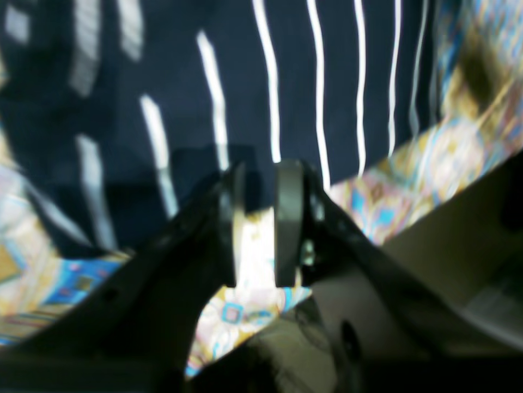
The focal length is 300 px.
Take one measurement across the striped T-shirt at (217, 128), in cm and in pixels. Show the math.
Actual size ≈ 27.7 cm
Opposite edges: (4, 128), (425, 128)
Size in pixels = 425 − 4 = 421 px
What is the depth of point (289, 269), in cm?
10.1
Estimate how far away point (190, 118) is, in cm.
17.0
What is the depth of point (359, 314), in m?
0.07
